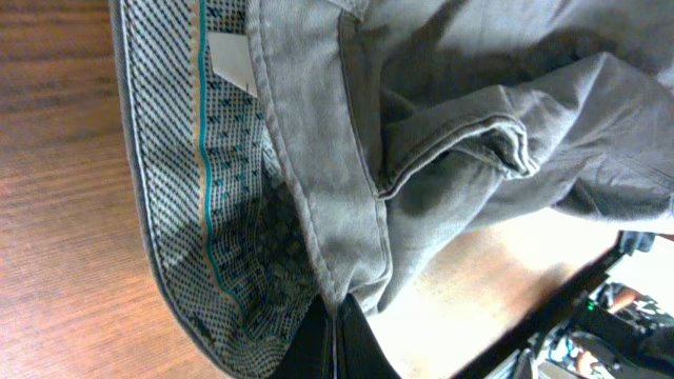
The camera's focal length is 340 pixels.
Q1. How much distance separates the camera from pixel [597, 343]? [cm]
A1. 44.7 centimetres

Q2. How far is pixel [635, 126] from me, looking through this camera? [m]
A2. 0.215 metres

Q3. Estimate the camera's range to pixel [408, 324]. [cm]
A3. 25.4 centimetres

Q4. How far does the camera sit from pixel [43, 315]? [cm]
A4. 10.8 centimetres

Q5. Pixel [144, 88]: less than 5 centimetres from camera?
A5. no

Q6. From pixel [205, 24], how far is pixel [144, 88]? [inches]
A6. 1.0 inches

